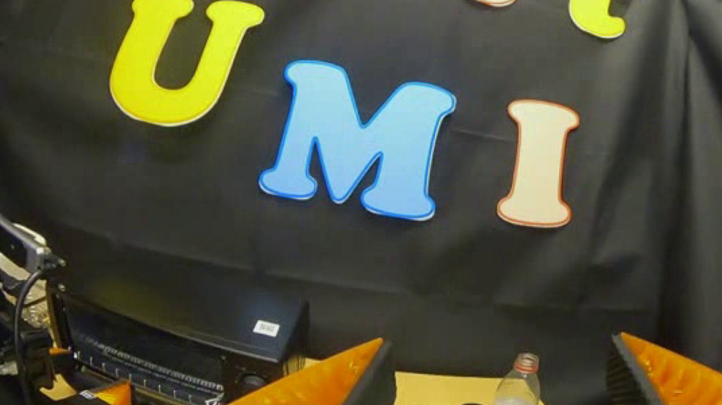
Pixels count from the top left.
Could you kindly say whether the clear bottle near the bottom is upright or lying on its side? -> It looks upright.
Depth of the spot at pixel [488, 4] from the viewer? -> 30 inches.
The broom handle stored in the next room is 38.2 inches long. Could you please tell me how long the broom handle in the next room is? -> 38.2 inches
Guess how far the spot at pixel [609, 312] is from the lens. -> 30 inches.
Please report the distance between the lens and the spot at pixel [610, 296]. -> 30 inches.
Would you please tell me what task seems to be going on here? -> It isn't clear, as the gripper doesn't appear to be holding or moving anything.
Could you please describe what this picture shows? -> Colourful cut-out letters, including a U, an M and an I, hang on a black cloth above a black oven-like appliance and a clear bottle, with orange gripper fingers at the lower edge.
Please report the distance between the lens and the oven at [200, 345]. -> 18 inches.
